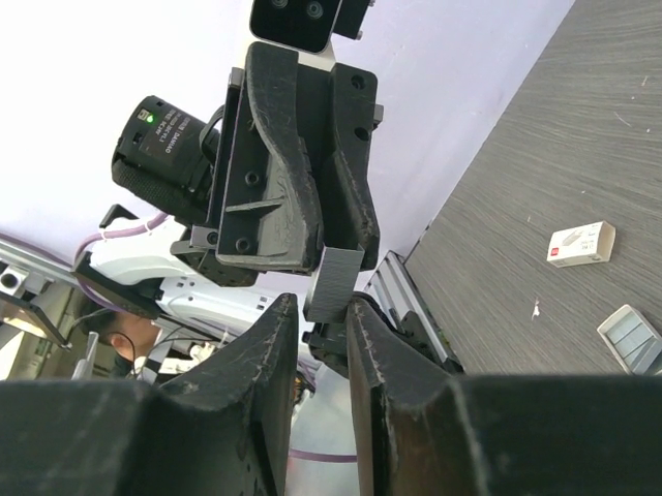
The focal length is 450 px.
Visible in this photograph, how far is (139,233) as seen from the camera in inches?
16.86

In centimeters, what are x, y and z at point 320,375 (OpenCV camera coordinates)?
(-2.0, 24.0, 83.6)

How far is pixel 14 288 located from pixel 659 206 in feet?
2.961

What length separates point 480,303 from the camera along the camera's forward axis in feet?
1.658

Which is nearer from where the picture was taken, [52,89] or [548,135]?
[548,135]

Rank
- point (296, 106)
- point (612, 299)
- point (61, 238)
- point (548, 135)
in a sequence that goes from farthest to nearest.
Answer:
point (61, 238), point (548, 135), point (612, 299), point (296, 106)

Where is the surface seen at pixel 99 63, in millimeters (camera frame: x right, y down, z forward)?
(-345, -276, 665)

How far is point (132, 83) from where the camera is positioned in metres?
0.678

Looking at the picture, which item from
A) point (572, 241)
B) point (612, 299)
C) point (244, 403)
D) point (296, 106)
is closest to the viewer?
point (244, 403)

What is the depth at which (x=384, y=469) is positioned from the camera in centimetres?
6.0

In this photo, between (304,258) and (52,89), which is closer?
(304,258)

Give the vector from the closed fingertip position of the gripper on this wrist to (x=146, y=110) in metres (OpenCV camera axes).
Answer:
(-0.106, -0.102, 0.115)

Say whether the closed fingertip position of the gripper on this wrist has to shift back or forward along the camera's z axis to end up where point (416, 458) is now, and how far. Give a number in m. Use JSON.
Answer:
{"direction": "back", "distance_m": 0.101}

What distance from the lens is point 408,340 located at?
582 mm

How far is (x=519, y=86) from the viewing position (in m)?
0.661

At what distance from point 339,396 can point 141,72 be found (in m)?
0.594

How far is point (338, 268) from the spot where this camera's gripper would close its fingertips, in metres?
0.023

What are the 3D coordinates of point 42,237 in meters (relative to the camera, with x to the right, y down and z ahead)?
(-0.497, -0.019, 0.765)

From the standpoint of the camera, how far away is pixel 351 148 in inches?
7.11

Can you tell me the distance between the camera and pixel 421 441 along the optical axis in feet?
0.150

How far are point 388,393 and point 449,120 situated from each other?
737 mm

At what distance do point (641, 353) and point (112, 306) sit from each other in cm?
52.7

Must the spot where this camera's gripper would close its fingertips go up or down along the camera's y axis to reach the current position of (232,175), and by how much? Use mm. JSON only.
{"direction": "up", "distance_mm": 52}

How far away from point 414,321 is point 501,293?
0.156 m

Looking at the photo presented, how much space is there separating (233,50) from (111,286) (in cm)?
39.7

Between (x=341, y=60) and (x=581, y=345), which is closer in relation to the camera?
(x=581, y=345)

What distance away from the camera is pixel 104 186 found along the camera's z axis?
28.95 inches
